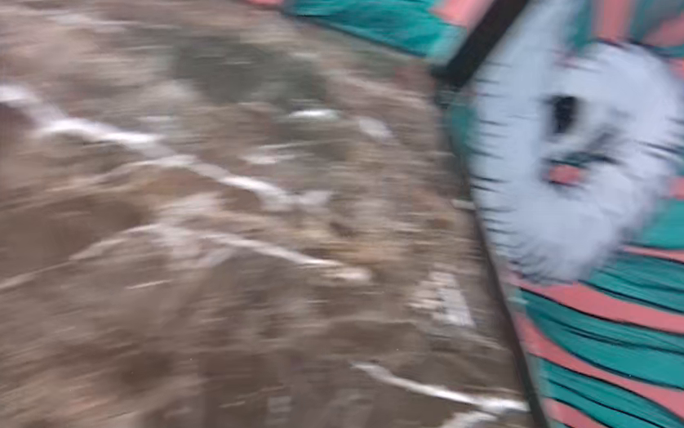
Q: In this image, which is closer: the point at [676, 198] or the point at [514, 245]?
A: the point at [676, 198]
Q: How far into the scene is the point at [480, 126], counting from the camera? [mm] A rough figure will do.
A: 564 millimeters
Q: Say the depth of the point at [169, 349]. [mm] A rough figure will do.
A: 259 millimeters
